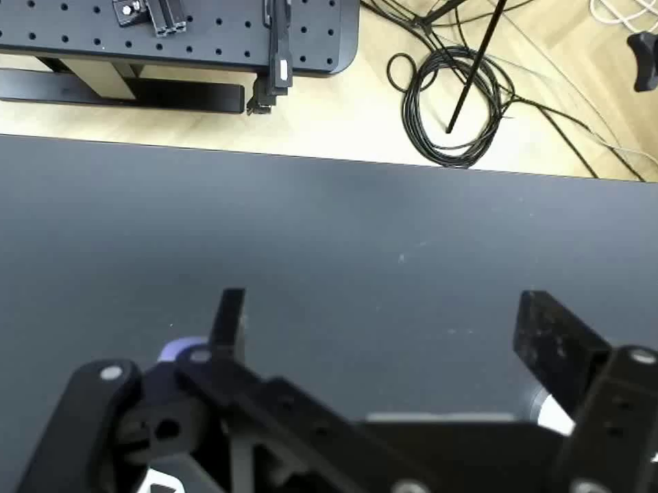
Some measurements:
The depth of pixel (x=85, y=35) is 20.0 inches.
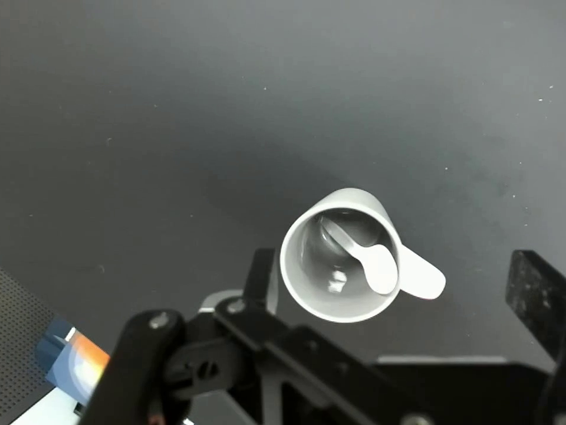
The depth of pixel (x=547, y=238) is 14.9 inches.
